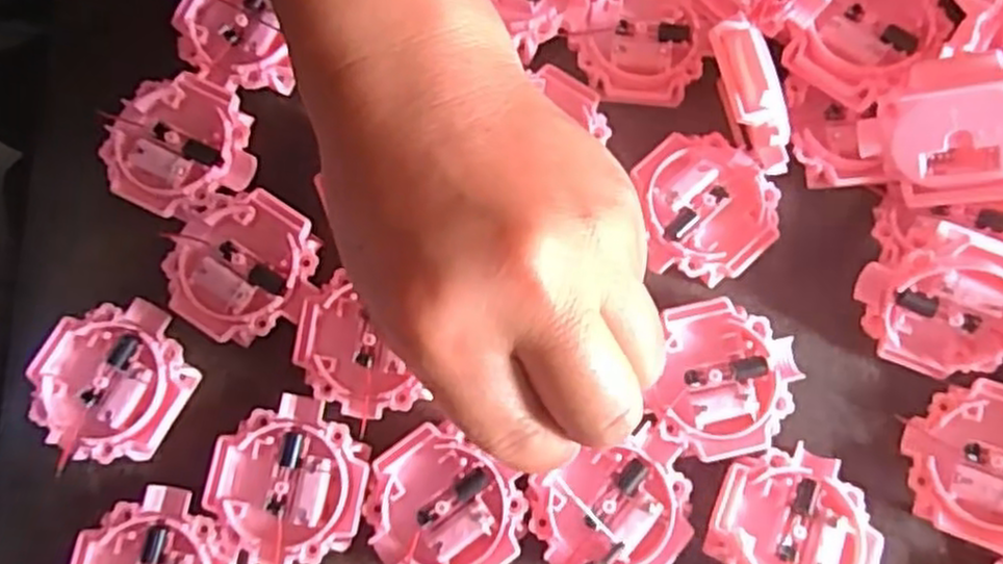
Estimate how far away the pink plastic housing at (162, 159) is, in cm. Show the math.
Edges: (99, 156), (253, 157)
Real size ≈ 5.7 cm
Apparent size = sqrt((253 - 99)^2 + (157 - 156)^2) = 154 px
Focal length ≈ 780 px
Depth = focal length * real size / apparent size = 780 * 5.7 / 154 = 28.9 cm
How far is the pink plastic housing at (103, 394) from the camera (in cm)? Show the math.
Edges: (25, 375), (202, 375)
Real size ≈ 6.1 cm
Apparent size = 202 - 25 = 177 px
Depth = focal length * real size / apparent size = 780 * 6.1 / 177 = 26.9 cm
